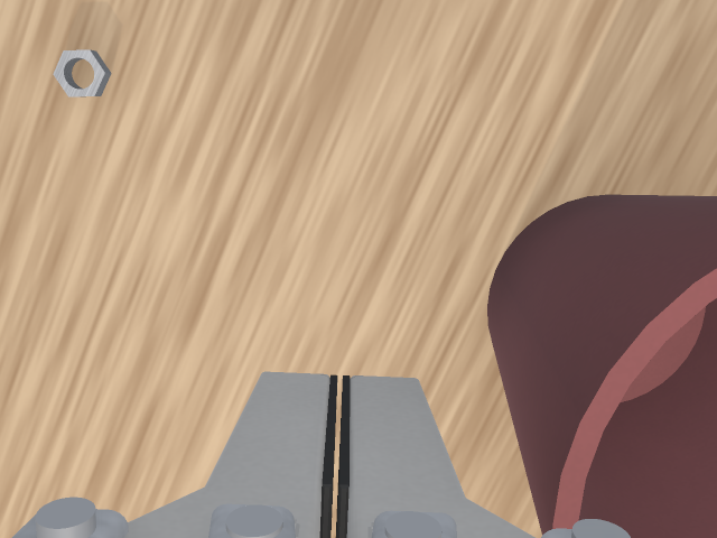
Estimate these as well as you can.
As seen in the photo, which lies farther from the camera: the point at (329,287) or the point at (512,408)?
(A) the point at (329,287)
(B) the point at (512,408)
-> (A) the point at (329,287)
The cup at (705,390) from the nut at (67,77), distance?
(A) 26.7 in
(B) 6.2 in
(C) 12.9 in
(D) 55.3 in
-> (B) 6.2 in
At what distance from the camera does the point at (299,132) appear?
(A) 6.5 in
(B) 4.0 in
-> (A) 6.5 in
Please report the distance between the lens and the point at (436,12).
(A) 6.4 in
(B) 9.0 in
(C) 4.5 in
-> (A) 6.4 in
If I'm looking through this camera, how far away is the cup at (705,390)?
(A) 6.6 in
(B) 4.3 in
-> (A) 6.6 in
depth of the point at (71,257)
(A) 6.7 in
(B) 4.1 in
(C) 2.5 in
(D) 1.5 in
-> (A) 6.7 in
How far away from the viewer does the nut at (67,77) sit?
(A) 8.7 in
(B) 6.2 in
(C) 17.2 in
(D) 12.2 in
-> (B) 6.2 in
How far apart are the point at (652,182) and the point at (436,12) in real space, point to point?
(A) 2.5 in
(B) 7.3 in
(C) 4.3 in
-> (A) 2.5 in
